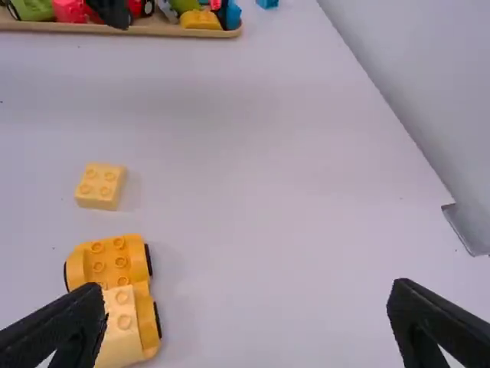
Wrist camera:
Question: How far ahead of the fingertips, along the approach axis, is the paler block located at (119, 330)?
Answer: 6.3cm

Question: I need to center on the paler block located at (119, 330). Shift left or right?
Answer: Left

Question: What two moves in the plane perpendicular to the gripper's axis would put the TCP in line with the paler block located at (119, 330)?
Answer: 8.3cm left; 9.5cm down

